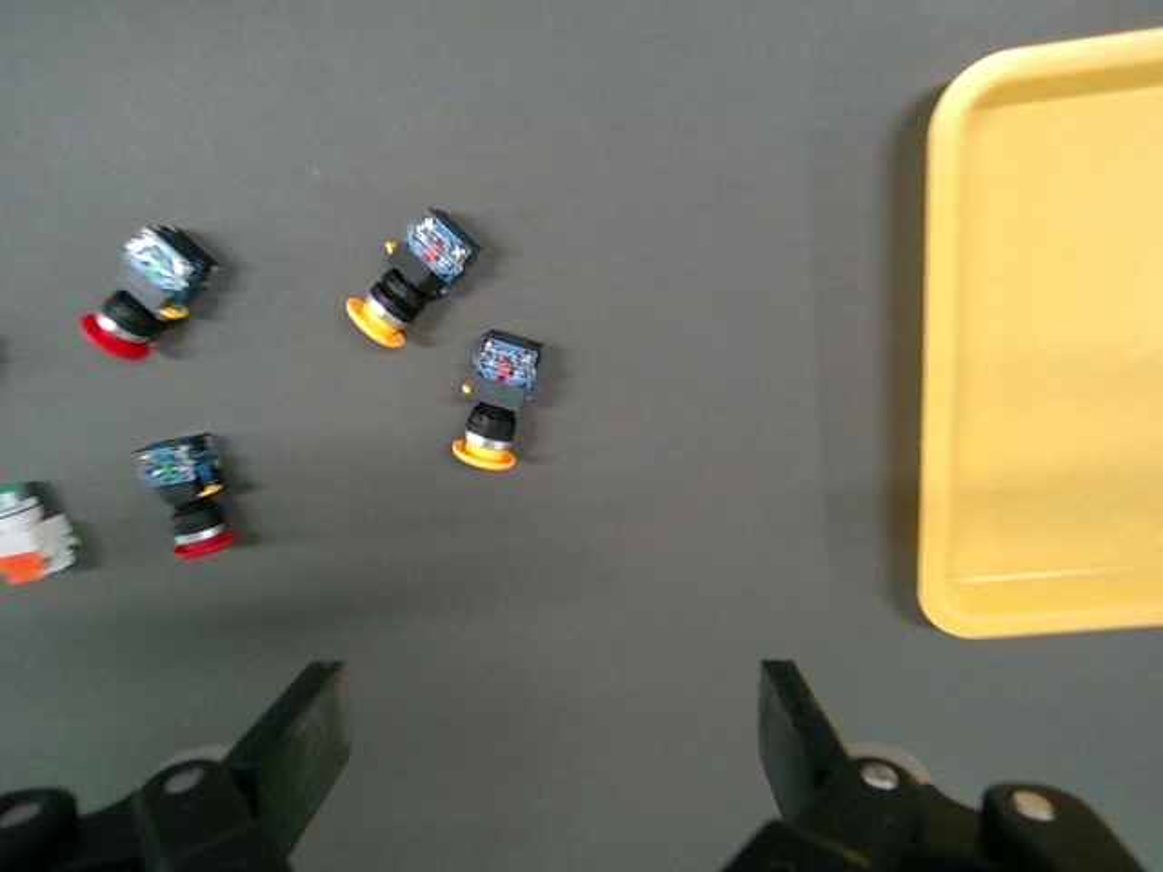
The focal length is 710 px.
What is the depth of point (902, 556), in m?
0.457
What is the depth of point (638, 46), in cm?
37.6
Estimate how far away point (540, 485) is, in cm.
45.9
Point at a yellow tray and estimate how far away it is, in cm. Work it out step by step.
Location: (1043, 246)
Edges: (1040, 46), (1040, 633)
Span in the image = 633 − 46 = 587 px
Physical span ≈ 33.4 cm
Depth = focal length × physical span ÷ span in the image = 710 × 33.4 ÷ 587 = 40.4 cm
